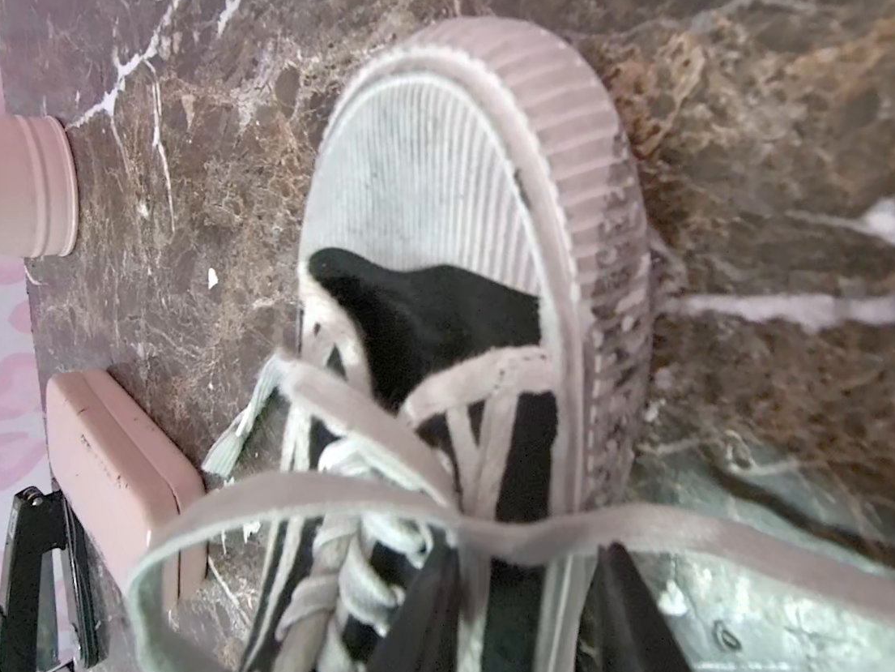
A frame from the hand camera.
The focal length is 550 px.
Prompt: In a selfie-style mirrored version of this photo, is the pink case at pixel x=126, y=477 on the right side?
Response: yes

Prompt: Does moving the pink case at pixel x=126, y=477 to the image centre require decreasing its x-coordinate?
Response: no

